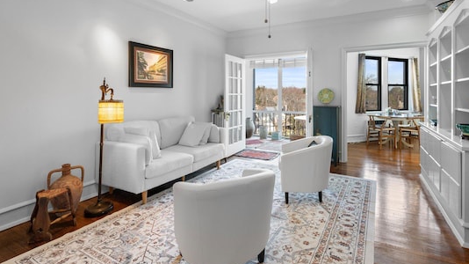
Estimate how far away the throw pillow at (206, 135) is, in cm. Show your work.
Edge pixels: (210, 123), (202, 145)
True size: about 42.0 cm
Size in pixels = sqrt((210 - 202)^2 + (145 - 123)^2) = 23 px
Focal length: about 230 px
Depth = focal length * true size / size in pixels = 230 * 42.0 / 23 = 420.0 cm
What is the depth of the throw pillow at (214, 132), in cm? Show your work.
Edge pixels: (214, 124), (214, 142)
True size: about 34.2 cm
Size in pixels = 142 - 124 = 18 px
Depth = focal length * true size / size in pixels = 230 * 34.2 / 18 = 437.0 cm
